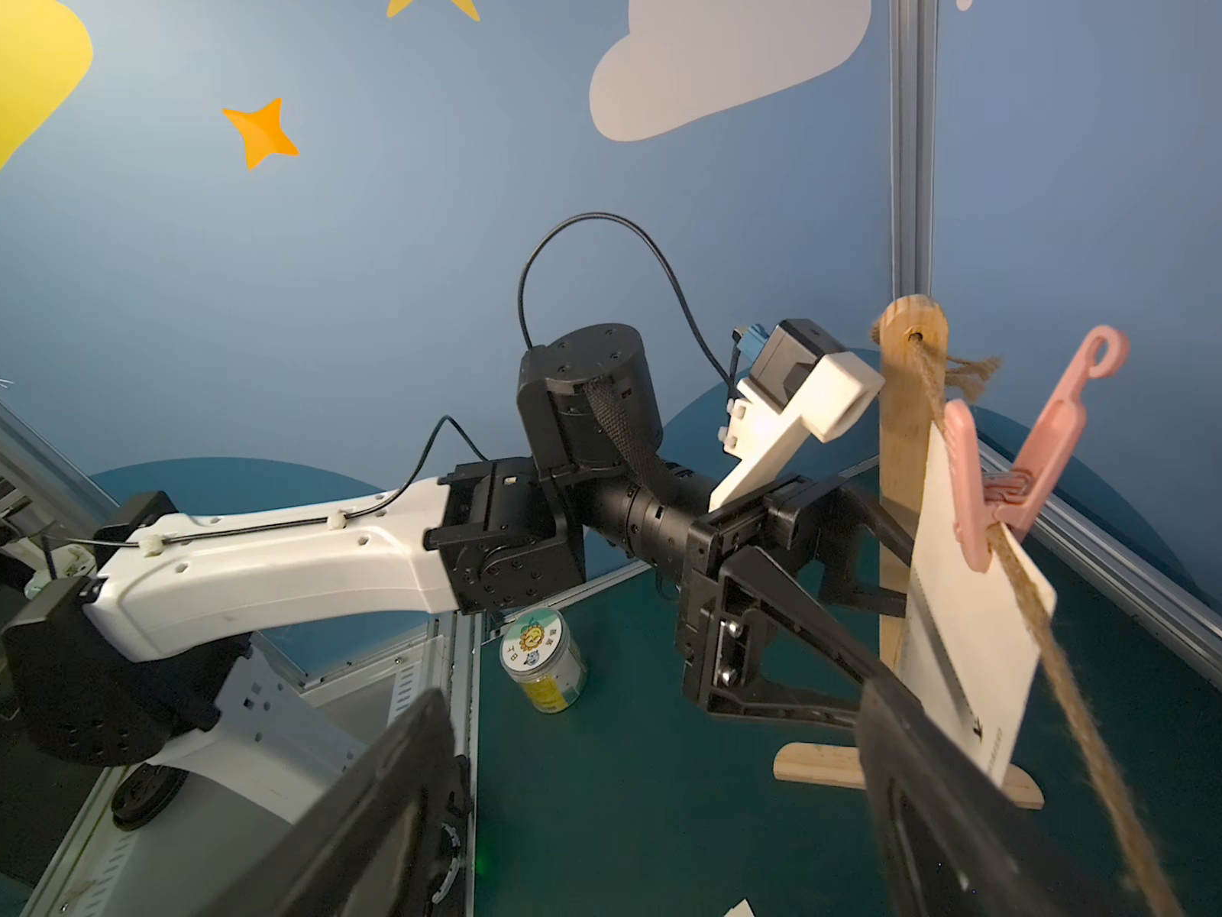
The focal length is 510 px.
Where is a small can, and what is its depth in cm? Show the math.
Pixel: (538, 647)
Edge pixels: (511, 677), (575, 645)
Span in pixels = sqrt((575 - 511)^2 + (677 - 645)^2) = 72 px
Physical span ≈ 7.9 cm
Distance from the camera = focal length * physical span / span in pixels = 510 * 7.9 / 72 = 56.0 cm
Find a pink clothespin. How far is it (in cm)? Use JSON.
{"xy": [990, 498], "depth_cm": 16.2}
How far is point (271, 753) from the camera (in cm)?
35.5
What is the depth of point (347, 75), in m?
0.444
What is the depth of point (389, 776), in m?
0.070
